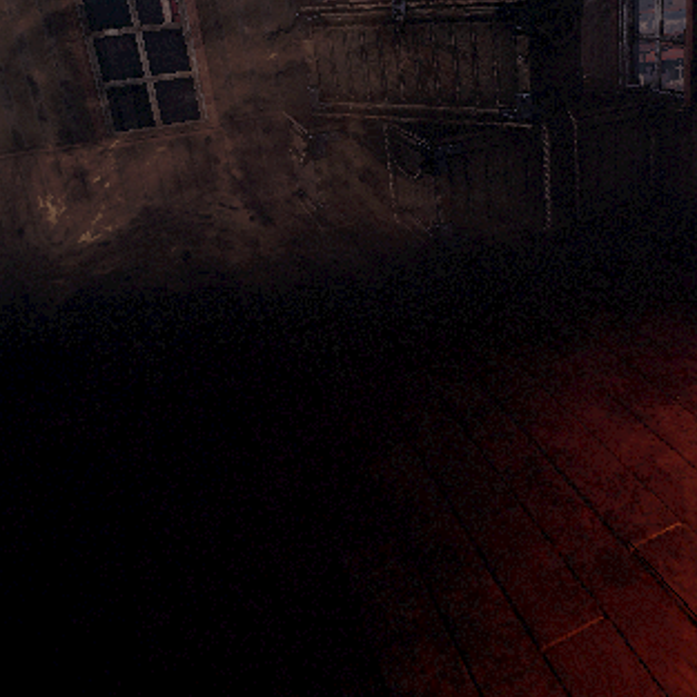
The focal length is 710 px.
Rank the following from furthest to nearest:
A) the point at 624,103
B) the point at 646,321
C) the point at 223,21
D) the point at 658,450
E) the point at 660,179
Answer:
1. the point at 223,21
2. the point at 660,179
3. the point at 624,103
4. the point at 646,321
5. the point at 658,450

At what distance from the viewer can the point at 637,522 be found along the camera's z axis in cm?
279

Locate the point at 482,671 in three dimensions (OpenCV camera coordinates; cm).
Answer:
(44, 98, 242)

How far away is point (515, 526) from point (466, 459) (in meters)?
0.44

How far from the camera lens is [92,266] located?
19.6 feet

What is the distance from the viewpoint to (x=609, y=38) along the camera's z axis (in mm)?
5805

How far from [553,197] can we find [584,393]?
225cm

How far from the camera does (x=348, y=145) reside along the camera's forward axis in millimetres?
5675

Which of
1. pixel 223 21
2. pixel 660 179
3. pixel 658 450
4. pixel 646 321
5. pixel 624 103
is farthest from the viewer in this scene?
pixel 223 21

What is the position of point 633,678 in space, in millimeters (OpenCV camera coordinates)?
(880, 977, 2298)

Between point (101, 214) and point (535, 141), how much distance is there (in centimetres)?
393

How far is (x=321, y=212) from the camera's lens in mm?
5855

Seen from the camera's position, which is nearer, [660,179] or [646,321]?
[646,321]

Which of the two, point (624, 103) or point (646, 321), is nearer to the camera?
point (646, 321)

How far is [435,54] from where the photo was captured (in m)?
4.83

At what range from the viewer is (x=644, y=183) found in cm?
543

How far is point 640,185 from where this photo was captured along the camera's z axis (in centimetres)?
543

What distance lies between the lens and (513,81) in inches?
179

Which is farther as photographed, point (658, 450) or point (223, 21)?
point (223, 21)

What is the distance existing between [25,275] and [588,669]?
5.17 m

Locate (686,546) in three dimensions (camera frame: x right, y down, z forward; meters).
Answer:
(1.24, 0.71, 2.64)

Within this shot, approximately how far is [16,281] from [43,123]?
4.55ft

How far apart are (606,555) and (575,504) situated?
0.89ft
